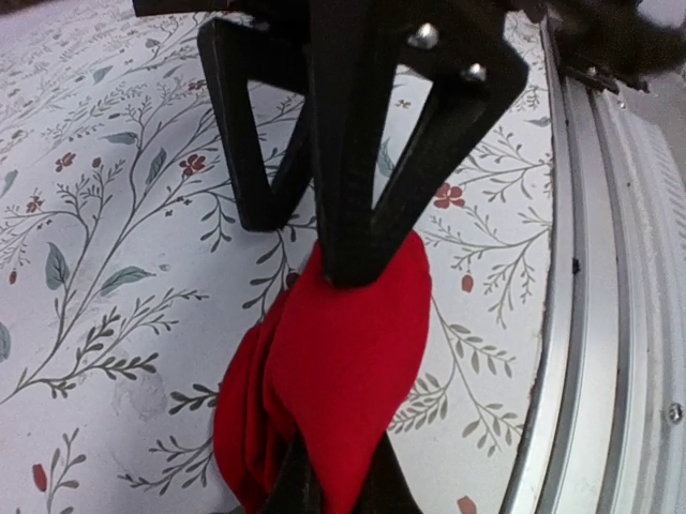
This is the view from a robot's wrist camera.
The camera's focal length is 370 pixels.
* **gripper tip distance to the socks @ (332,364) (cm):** 3
